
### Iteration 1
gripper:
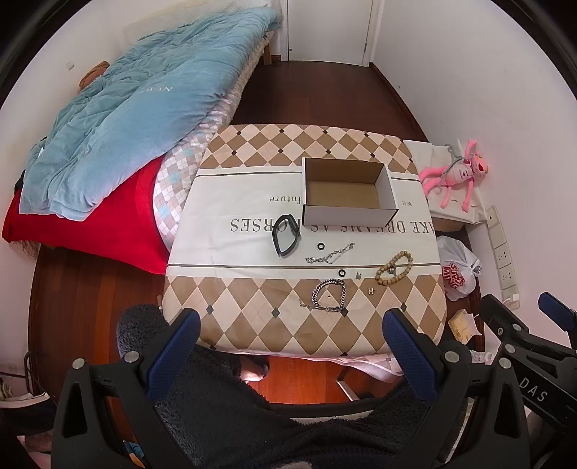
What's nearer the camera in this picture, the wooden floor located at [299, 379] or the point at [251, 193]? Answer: point at [251, 193]
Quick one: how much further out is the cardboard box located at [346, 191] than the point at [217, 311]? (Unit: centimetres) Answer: 10.0
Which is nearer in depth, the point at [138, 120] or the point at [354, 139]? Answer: point at [138, 120]

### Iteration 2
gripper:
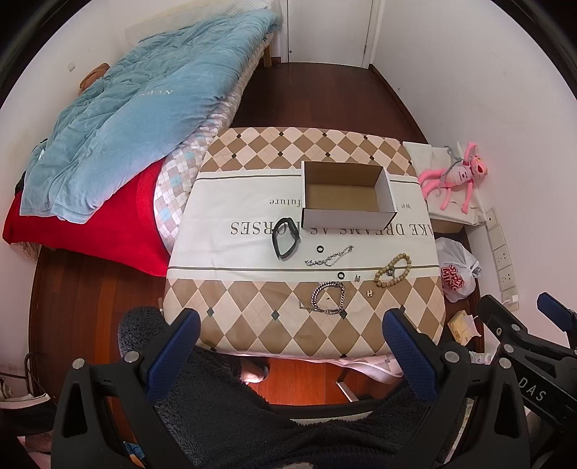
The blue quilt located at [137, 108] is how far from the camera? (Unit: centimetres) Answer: 38.6
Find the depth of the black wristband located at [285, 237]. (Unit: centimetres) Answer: 43.5

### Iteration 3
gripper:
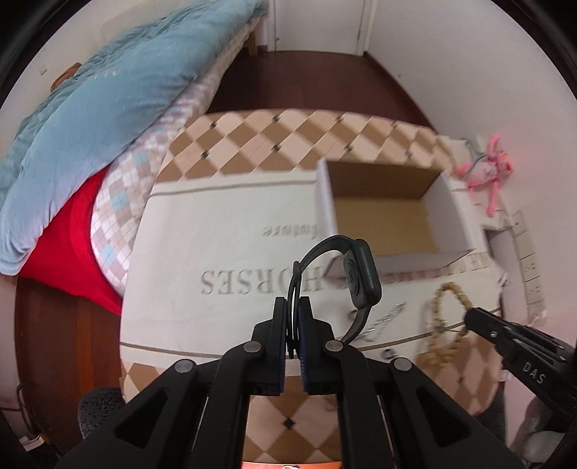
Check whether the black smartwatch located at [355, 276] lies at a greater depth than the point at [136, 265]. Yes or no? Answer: No.
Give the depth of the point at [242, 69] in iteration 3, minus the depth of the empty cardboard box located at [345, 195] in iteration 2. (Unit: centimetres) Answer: 84.2
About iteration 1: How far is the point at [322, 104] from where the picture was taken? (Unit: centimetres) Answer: 133.9

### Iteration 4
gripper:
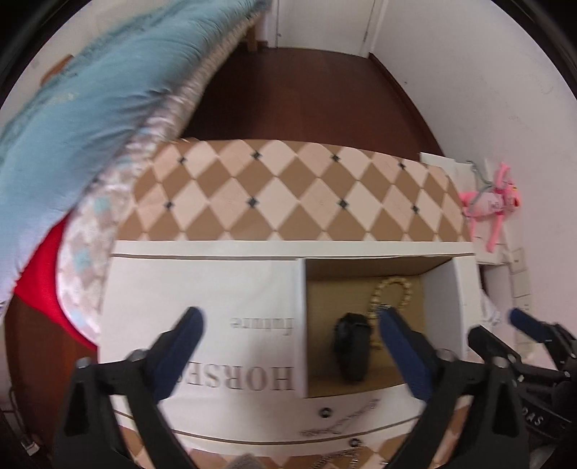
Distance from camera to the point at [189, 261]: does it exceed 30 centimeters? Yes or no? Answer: No.
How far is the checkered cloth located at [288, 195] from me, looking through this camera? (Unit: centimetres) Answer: 29.0
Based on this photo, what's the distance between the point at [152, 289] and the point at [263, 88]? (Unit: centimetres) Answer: 132.3
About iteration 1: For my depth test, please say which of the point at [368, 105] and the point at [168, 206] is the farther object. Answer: point at [368, 105]

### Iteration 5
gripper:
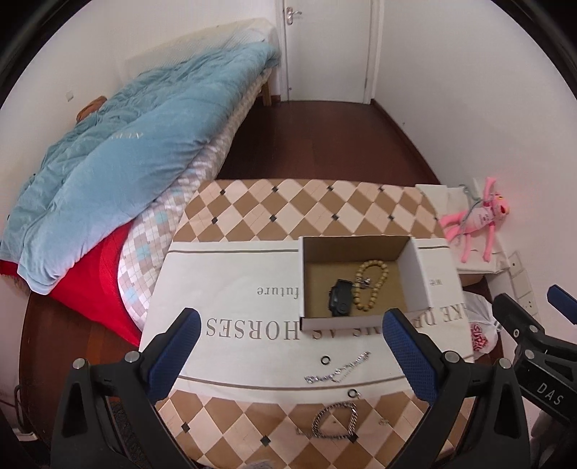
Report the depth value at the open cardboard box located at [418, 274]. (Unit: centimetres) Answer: 28.4
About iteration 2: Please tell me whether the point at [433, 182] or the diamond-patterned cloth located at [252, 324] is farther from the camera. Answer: point at [433, 182]
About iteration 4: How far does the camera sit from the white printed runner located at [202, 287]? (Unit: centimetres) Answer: 23.9

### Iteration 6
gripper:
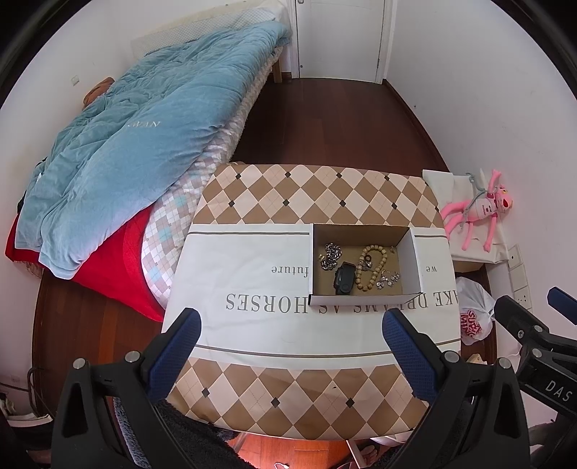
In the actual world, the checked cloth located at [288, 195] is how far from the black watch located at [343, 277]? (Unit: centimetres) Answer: 23.1
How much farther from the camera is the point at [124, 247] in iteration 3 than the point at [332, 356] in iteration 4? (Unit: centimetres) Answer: 4.3
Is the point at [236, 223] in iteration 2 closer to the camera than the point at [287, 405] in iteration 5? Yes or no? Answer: No.
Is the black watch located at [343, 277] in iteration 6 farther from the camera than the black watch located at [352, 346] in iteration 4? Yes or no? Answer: Yes.
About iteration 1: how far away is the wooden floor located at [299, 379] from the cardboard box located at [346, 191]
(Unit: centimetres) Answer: 64.8
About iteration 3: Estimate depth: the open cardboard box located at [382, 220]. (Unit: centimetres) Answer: 28.4
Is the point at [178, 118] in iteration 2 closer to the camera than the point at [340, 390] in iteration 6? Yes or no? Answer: No.
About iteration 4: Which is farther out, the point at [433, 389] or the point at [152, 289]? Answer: point at [152, 289]
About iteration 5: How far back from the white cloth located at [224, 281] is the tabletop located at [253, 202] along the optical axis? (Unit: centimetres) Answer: 10.1
